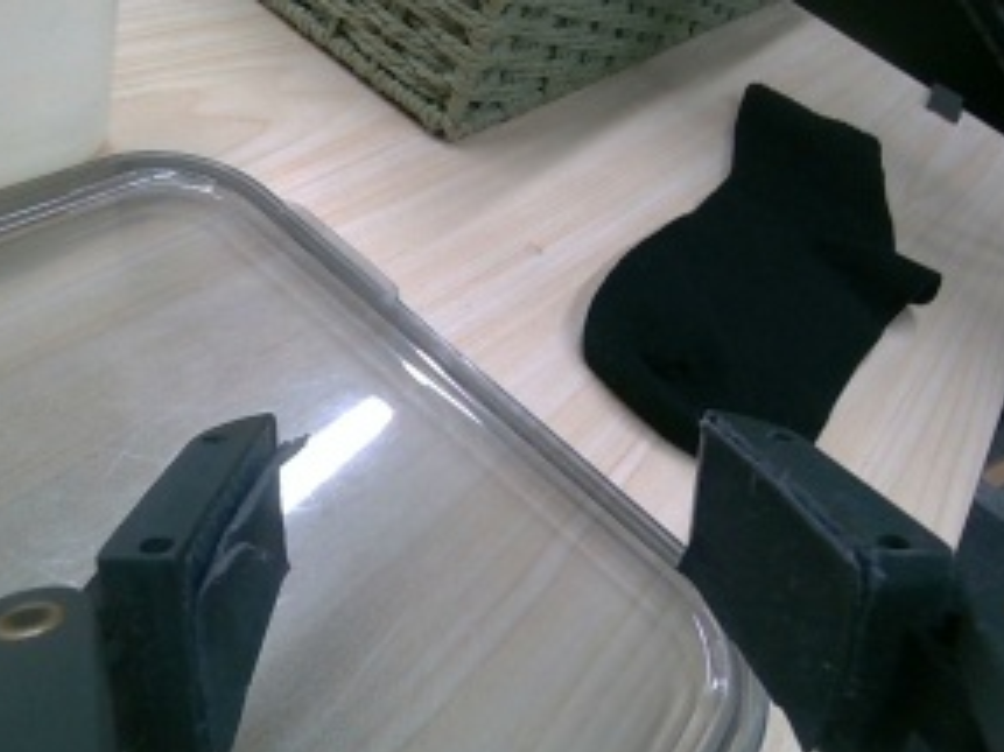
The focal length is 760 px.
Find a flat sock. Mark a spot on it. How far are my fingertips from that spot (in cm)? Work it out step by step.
Where the fingertips would meet: at (482, 469), depth ≈ 11.4 cm
Flat sock: at (757, 299), depth ≈ 25.5 cm
Ahead = object depth − fingertip depth = 25.5 − 11.4 = 14.1 cm
Right of the fingertips ≈ 10.5 cm
Down from the fingertips ≈ -4.8 cm
Distance = √(ahead² + right² + down²) = √(14.1² + 10.5² + (-4.8)²) = 18.2 cm
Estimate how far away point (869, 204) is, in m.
0.325
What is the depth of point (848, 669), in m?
0.066
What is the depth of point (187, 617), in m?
0.070
